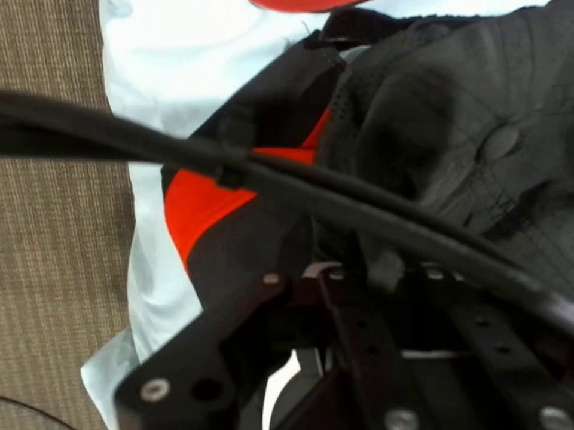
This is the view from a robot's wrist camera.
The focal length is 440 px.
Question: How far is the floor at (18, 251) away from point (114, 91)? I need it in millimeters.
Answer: Around 1075 mm.

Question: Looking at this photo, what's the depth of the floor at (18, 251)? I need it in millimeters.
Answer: Around 1181 mm.

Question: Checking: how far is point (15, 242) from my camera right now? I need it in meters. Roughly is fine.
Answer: Around 1.17 m.

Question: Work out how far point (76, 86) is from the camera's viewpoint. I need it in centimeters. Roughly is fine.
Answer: Around 104 cm.

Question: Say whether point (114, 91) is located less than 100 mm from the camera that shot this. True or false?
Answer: False.

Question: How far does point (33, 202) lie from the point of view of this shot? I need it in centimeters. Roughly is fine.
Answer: Around 114 cm.

